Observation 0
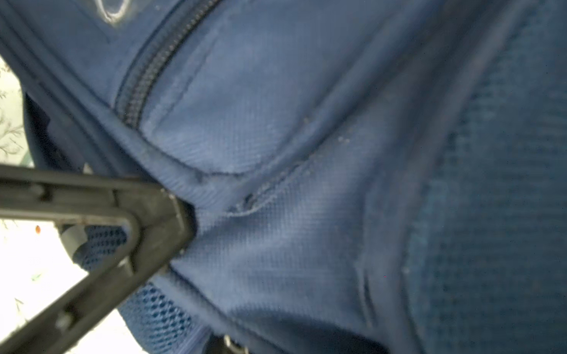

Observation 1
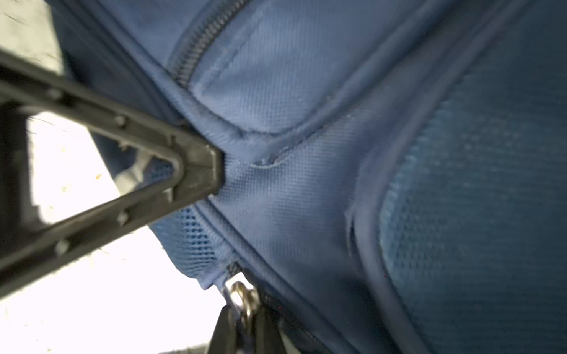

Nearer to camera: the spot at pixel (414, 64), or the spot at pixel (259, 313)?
the spot at pixel (414, 64)
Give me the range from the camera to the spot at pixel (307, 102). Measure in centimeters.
about 6.8 cm
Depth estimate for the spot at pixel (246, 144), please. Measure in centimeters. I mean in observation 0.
about 6.0 cm
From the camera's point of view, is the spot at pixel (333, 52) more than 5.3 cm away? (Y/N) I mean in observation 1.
Y
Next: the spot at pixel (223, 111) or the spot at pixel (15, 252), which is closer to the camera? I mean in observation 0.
the spot at pixel (223, 111)
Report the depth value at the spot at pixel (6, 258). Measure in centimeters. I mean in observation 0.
about 18.9 cm
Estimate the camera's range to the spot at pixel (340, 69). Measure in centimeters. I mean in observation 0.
about 6.0 cm
